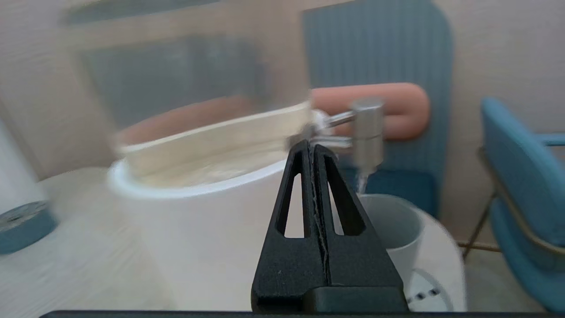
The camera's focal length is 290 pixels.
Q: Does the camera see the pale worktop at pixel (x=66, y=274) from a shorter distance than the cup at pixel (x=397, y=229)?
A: no
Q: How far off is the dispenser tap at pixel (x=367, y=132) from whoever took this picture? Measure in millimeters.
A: approx. 224 mm
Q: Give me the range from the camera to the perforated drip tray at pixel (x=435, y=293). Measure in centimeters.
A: approx. 31.6 cm
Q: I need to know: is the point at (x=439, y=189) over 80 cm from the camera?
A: yes
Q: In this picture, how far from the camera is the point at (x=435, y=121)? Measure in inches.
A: approx. 42.1 in
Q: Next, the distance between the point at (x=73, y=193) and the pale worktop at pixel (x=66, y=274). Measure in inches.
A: approx. 15.6 in
